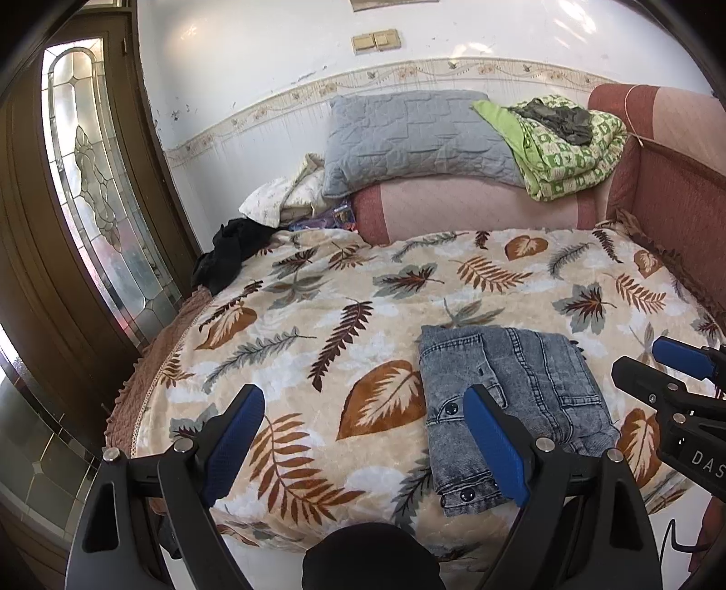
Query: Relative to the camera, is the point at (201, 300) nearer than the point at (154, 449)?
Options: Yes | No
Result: No
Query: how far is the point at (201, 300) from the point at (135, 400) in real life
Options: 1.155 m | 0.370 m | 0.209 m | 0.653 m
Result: 0.370 m
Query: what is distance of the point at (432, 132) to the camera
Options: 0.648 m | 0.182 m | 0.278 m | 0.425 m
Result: 0.648 m
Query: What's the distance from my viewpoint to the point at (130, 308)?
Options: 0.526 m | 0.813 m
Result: 0.813 m
